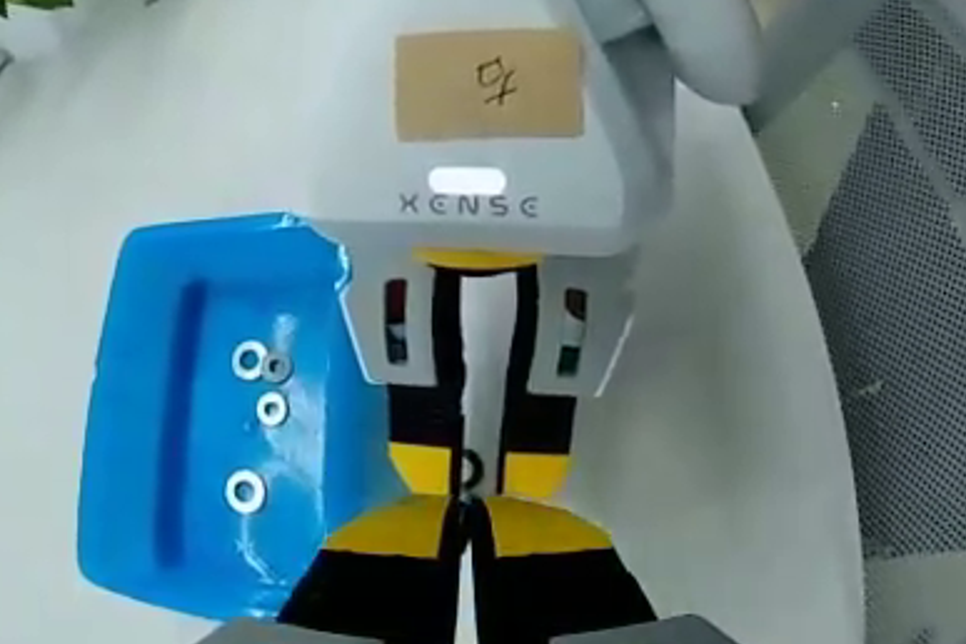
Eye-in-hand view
length estimate for the tan sticker at pixel (470, 83): 0.024 m.
measured depth of the blue container at pixel (205, 288): 0.257 m.
closest between the tan sticker at pixel (470, 83) and the washer at pixel (243, 487): The tan sticker.
